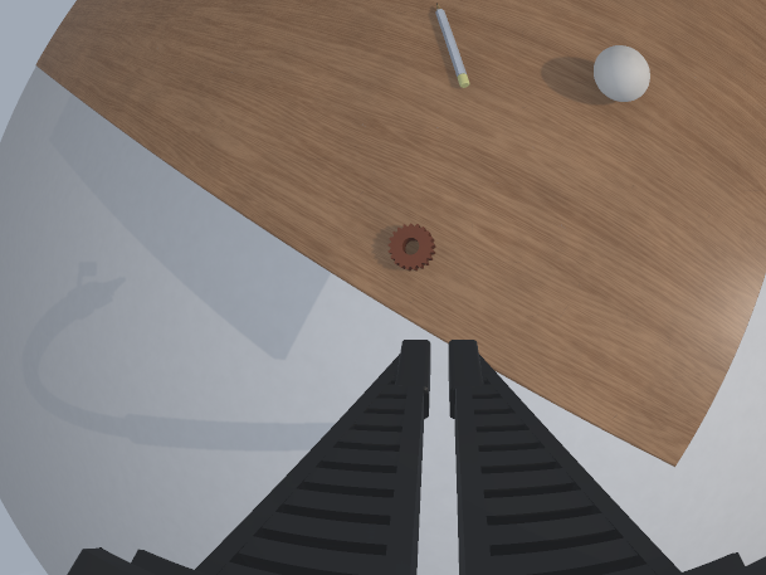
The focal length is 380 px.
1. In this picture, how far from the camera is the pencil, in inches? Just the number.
13.6
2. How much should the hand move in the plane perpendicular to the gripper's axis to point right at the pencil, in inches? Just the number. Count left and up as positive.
-0.5, 5.9
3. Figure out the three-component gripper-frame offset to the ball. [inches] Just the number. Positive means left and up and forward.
-6.4, 4.9, 9.4
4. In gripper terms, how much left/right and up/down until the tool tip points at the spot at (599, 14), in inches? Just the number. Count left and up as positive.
-7.2, 8.4
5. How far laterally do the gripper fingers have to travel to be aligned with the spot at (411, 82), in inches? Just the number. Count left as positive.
1.1
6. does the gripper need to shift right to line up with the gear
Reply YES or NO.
NO
